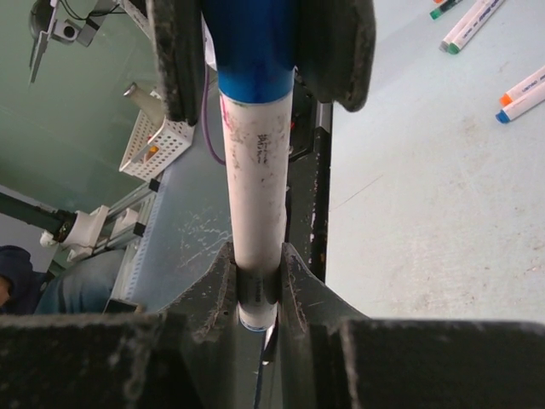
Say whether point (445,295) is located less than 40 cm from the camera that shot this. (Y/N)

Y

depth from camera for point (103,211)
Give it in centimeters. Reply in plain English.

It's 106.9 cm away.

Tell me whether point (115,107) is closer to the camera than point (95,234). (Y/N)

N

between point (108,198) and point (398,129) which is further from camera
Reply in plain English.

Point (108,198), it's more distant.

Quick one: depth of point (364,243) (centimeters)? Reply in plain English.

About 38.5 cm.

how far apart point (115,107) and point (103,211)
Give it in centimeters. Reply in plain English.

About 68.2 cm.

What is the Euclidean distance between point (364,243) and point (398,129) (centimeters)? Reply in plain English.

Somewhere around 13.9 cm.

